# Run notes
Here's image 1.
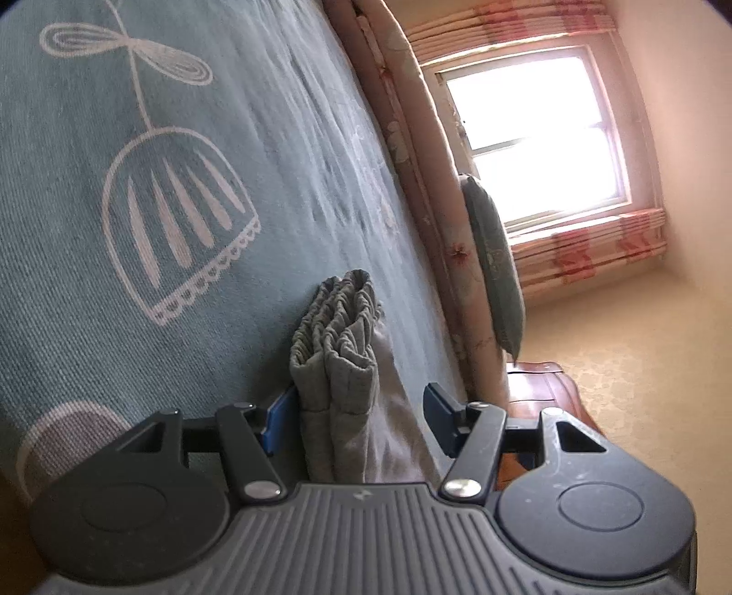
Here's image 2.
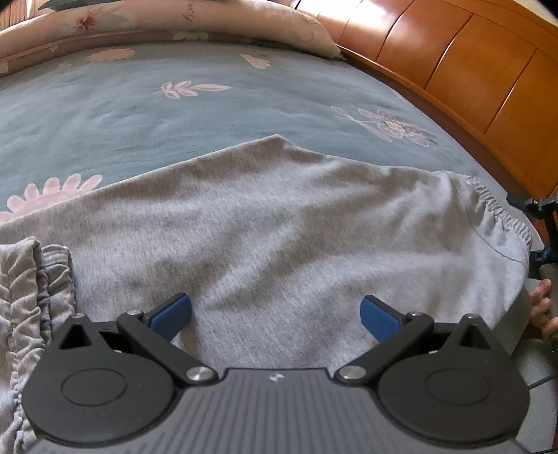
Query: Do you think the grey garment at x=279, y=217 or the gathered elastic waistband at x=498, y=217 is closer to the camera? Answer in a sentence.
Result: Comparing the grey garment at x=279, y=217 and the gathered elastic waistband at x=498, y=217, the smaller distance from the camera belongs to the grey garment.
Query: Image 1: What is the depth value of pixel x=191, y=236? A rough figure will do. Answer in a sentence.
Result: The distance from the camera to pixel x=191, y=236 is 132 millimeters.
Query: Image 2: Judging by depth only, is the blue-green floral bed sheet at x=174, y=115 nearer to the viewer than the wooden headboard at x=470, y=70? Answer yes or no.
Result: yes
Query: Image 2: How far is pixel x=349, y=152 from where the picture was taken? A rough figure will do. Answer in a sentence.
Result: The z-distance from the camera to pixel x=349, y=152 is 321 millimeters.
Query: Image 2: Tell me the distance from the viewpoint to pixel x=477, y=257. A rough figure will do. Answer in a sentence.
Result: The distance from the camera to pixel x=477, y=257 is 231 millimeters.
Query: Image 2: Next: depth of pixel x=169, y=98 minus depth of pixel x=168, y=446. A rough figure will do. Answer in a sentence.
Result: Measured from the camera, pixel x=169, y=98 sits behind pixel x=168, y=446 by 282 millimeters.
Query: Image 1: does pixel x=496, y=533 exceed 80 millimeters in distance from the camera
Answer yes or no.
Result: no
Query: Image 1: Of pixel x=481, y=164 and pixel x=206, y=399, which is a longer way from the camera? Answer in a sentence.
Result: Between pixel x=481, y=164 and pixel x=206, y=399, the object deeper in the scene is pixel x=481, y=164.
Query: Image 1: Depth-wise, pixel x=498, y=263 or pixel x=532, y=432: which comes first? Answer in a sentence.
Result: Comparing pixel x=498, y=263 and pixel x=532, y=432, the smaller distance from the camera belongs to pixel x=532, y=432.
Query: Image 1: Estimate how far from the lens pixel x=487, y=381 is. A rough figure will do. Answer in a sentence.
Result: The distance from the camera to pixel x=487, y=381 is 1207 millimeters.
